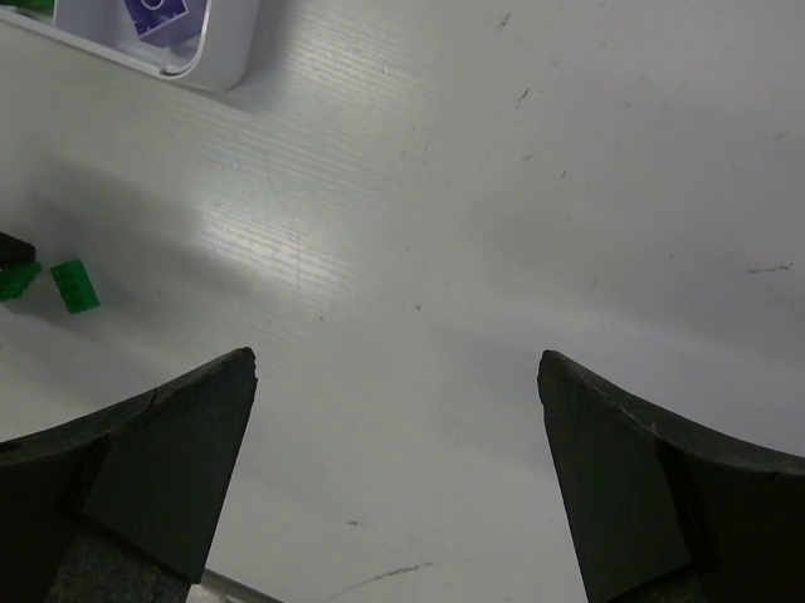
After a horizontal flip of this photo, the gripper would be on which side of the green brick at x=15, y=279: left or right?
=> left
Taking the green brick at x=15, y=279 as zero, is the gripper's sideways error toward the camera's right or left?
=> right
